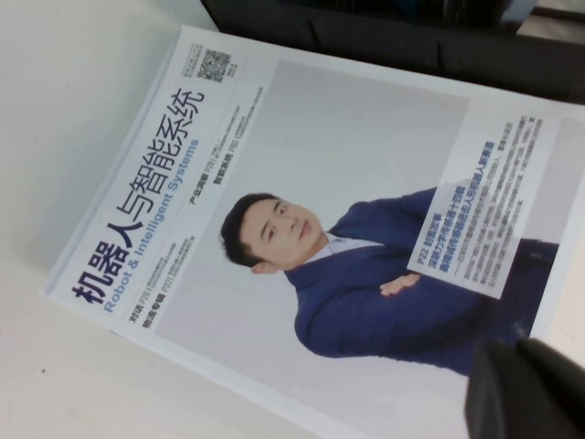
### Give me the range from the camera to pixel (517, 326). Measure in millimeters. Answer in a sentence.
The distance from the camera to pixel (517, 326) is 281 millimeters.

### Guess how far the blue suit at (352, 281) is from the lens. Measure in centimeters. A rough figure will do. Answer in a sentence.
In this image, the depth of the blue suit at (352, 281) is roughly 31 centimeters.

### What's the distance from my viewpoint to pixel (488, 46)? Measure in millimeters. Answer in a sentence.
Pixel (488, 46) has a depth from the camera of 290 millimeters.

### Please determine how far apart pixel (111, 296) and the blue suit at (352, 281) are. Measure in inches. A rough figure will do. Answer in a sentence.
The direct distance between pixel (111, 296) and the blue suit at (352, 281) works out to 6 inches.

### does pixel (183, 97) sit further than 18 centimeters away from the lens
yes

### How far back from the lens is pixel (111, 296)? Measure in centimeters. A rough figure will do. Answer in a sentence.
The z-distance from the camera to pixel (111, 296) is 36 centimeters.

